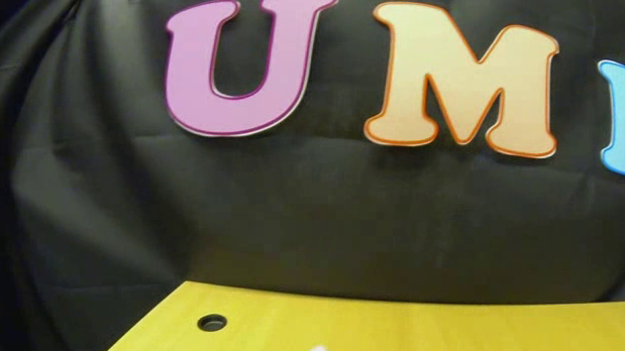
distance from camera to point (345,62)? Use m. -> Maybe 0.491 m.
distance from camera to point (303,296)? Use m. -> Maybe 0.590 m.
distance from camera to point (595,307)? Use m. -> Maybe 0.467 m.
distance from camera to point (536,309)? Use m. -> Maybe 0.500 m.
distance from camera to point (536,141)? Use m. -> Maybe 0.469 m.
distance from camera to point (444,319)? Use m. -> Maybe 0.495 m.
